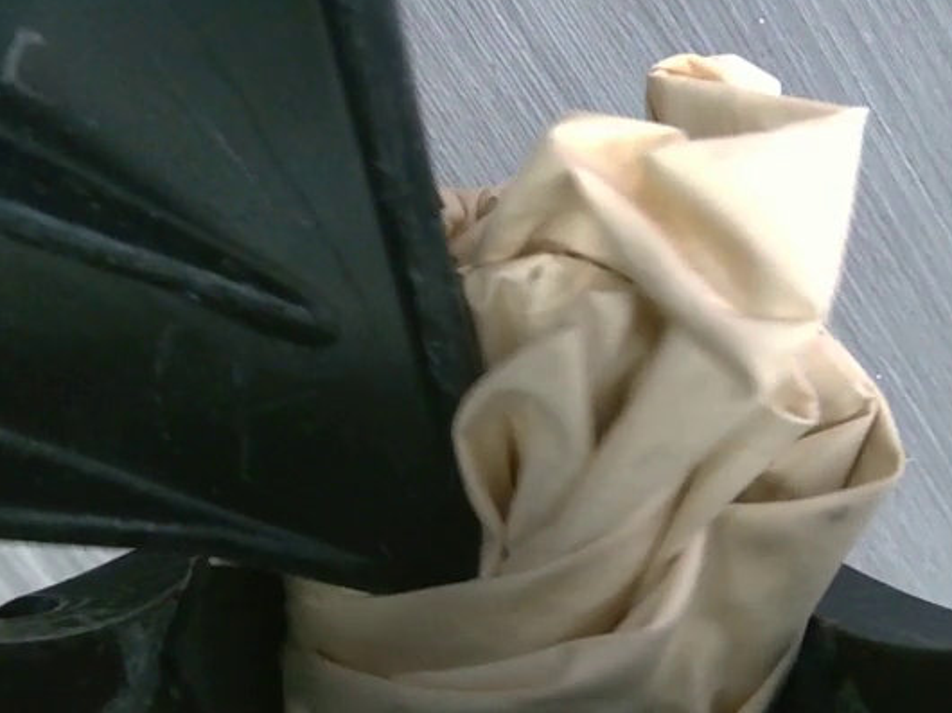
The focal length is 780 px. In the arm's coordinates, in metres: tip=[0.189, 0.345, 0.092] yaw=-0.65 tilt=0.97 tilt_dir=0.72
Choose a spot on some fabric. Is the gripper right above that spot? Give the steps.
Fabric: at (679, 455)
Where the gripper would land: (420, 458)
Offset right in the image ~ -0.006 m, after correcting for the viewing angle (in raw pixels, the point is right of the landing spot)
Offset up in the image ~ 0.006 m
Image right, in the arm's axes = (cos(yaw), sin(yaw)) = (cos(-0.65), sin(-0.65)) = (0.796, -0.605)
Image up, in the arm's axes = (-sin(yaw), cos(yaw)) = (0.605, 0.796)
Move = offset right * image right + offset up * image up = -0.006 * (0.796, -0.605) + 0.006 * (0.605, 0.796) = (-0.001, 0.008) m
New position = tip + move = (0.189, 0.345) + (-0.001, 0.008) = (0.188, 0.353) m
Distance to move = sqrt((-0.001)**2 + 0.008**2) = 0.008 m
Lined up (within 0.02 m)? 0.008 < 0.02, so yes
